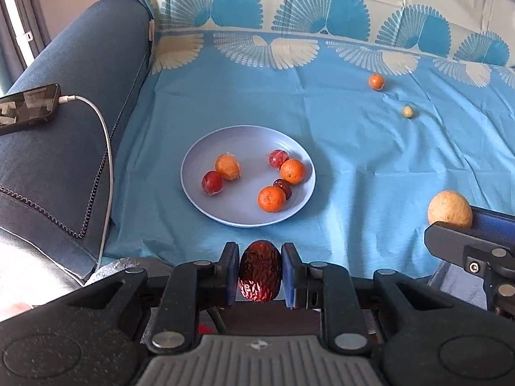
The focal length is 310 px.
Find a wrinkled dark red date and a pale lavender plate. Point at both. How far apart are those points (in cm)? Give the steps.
Wrinkled dark red date: at (260, 271), depth: about 12.8 cm
Pale lavender plate: at (204, 201), depth: about 42.9 cm
Offset in the image plane: about 8.0 cm
Depth offset = 42.9 - 12.8 = 30.1 cm
Total distance = sqrt(offset in the image plane^2 + depth offset^2) = sqrt(8.0^2 + 30.1^2) = 31.1 cm
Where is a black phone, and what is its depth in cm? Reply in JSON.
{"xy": [10, 113], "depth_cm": 30.0}
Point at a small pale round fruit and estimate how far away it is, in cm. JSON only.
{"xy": [408, 112], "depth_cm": 59.4}
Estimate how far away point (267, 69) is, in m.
0.683
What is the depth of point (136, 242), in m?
0.360
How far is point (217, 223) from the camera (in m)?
0.408
